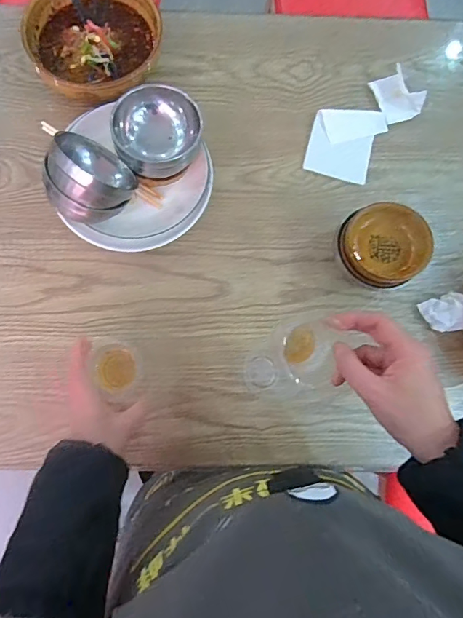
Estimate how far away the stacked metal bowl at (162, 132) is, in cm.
56.1
